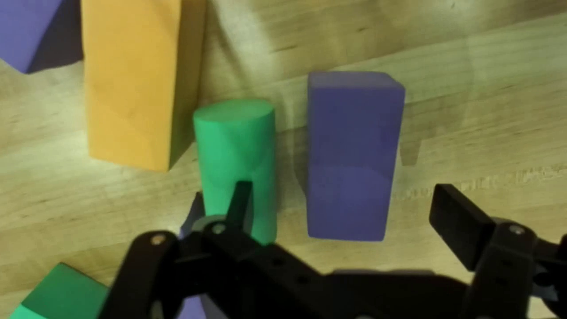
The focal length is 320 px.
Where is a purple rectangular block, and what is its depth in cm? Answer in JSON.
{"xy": [351, 159], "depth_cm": 13.6}
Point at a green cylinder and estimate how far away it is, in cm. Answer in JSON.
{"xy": [237, 154], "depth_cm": 14.2}
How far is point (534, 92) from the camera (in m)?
0.16
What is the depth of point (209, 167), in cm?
14.6
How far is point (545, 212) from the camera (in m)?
0.19
